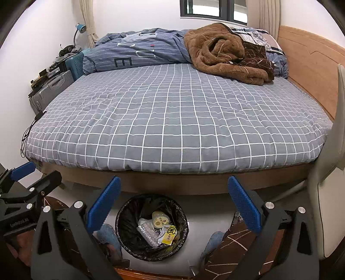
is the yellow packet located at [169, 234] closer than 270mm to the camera No
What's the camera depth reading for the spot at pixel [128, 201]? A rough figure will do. I'd say 479mm.
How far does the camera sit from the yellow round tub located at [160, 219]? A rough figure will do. It's roughly 541mm from the lens.
